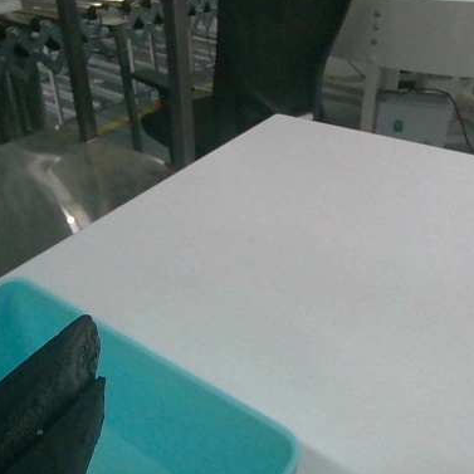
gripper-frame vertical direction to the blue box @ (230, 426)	Down.
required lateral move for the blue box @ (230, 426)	Left.
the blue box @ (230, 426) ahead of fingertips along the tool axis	9.2 centimeters.
